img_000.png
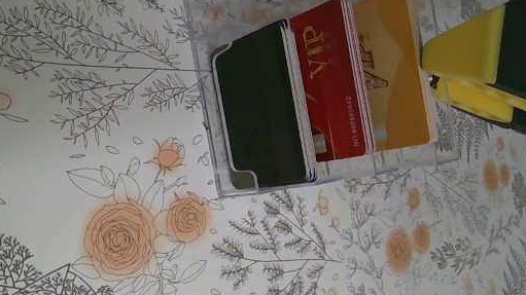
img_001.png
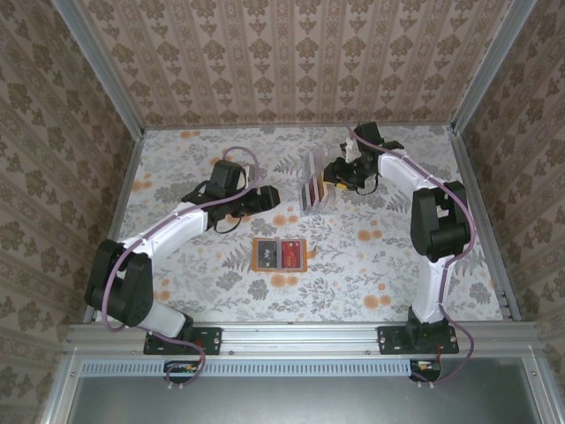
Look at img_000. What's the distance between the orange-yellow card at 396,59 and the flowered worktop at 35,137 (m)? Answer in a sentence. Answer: The segment joining the orange-yellow card at 396,59 and the flowered worktop at 35,137 has a length of 0.19 m.
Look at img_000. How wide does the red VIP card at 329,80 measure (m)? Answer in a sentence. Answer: The true width of the red VIP card at 329,80 is 0.03 m.
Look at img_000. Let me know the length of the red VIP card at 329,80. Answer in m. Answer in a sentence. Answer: The longest side of the red VIP card at 329,80 is approximately 0.08 m.
